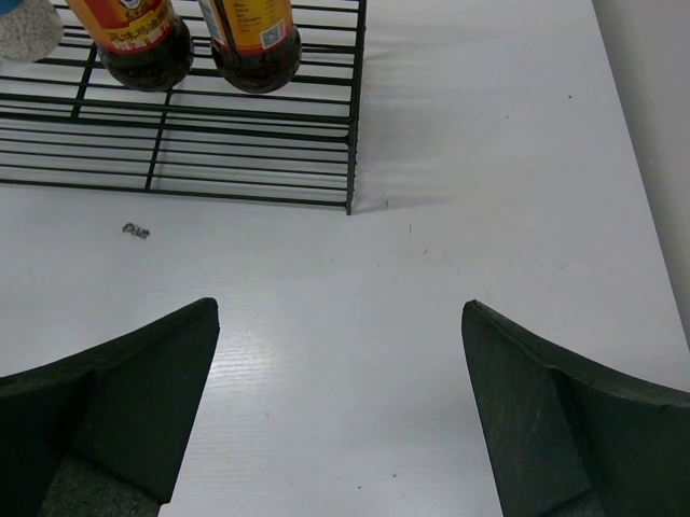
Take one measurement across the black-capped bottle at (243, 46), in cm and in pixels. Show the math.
True size ≈ 6.2 cm
Edges: (211, 46), (301, 46)
Apparent size = 301 − 211 = 90 px
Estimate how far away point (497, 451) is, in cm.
11.1
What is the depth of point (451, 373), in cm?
40.6
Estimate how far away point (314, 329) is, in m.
0.413
